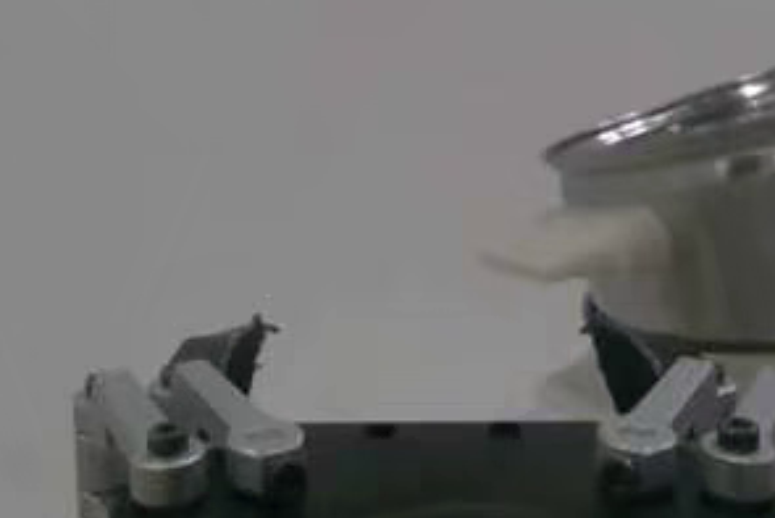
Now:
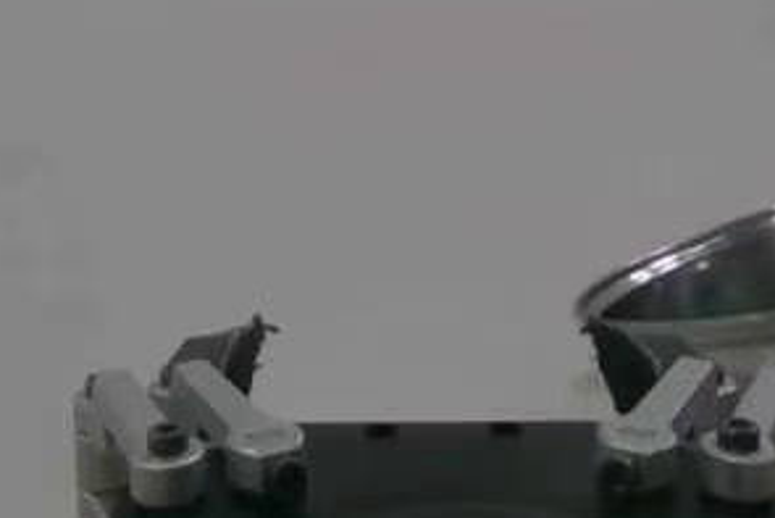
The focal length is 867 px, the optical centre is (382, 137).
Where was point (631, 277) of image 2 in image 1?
[600, 137]
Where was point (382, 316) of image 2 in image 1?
[361, 194]
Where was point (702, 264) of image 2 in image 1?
[671, 129]
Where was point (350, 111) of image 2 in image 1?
out of view
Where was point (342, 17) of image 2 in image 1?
out of view
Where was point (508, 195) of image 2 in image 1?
[487, 80]
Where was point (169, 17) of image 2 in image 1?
out of view
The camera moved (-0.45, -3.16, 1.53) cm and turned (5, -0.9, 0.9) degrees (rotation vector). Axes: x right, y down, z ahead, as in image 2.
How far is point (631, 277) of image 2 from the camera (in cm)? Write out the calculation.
Same point in image 1: (600, 137)
Lens distortion: small
Corrected for the turn = (600, 137) rotated by (-5, 0.9, -0.9) degrees = (616, 209)
Shift in y = 209 - 277 = -68 px
Pixels from centre = 209 - 137 = 72 px
Depth = (focal length * move down - pixels from centre * move ahead) / shift = (867 * (-3.16) - 72 * 1.53) / (-68) = (-2739.72 - 110.16) / (-68) = -2849.88 / (-68) = 41.9 cm
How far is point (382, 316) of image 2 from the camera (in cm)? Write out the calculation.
Same point in image 1: (361, 194)
Lens distortion: small
Corrected for the turn = (361, 194) rotated by (-5, 0.9, -0.9) degrees = (376, 271)
Shift in y = 271 - 316 = -45 px
Pixels from centre = 271 - 137 = 134 px
Depth = (focal length * move down - pixels from centre * move ahead) / shift = (867 * (-3.16) - 134 * 1.53) / (-45) = (-2739.72 - 205.02) / (-45) = -2944.74 / (-45) = 65.4 cm
